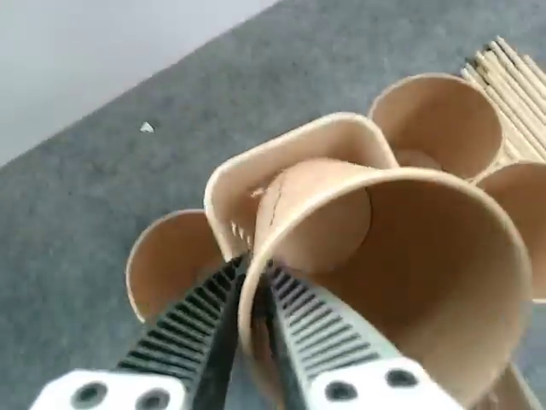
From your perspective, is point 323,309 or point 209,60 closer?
point 323,309

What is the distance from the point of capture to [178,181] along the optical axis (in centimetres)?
33.0

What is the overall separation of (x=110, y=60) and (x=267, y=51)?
0.448 feet

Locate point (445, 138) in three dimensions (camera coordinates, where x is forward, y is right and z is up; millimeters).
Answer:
(272, 122, 46)

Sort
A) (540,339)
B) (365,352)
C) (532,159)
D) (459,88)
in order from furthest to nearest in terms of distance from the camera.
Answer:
(532,159)
(540,339)
(459,88)
(365,352)

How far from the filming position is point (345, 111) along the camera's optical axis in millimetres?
326

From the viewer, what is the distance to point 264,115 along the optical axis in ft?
1.10

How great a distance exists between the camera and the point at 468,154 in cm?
25.5

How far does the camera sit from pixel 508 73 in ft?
1.02

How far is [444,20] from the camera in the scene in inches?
13.23

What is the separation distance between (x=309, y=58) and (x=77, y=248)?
0.850 ft

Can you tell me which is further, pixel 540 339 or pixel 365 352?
pixel 540 339

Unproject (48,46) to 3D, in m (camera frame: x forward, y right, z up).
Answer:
(0.295, -0.172, 0.120)

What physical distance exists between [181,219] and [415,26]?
0.874 ft

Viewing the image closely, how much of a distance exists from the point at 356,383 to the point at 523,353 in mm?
245

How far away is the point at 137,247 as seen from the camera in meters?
0.23

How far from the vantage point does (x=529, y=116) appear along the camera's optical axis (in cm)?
29.9

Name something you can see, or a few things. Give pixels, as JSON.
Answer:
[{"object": "paper cup", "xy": [401, 257]}]
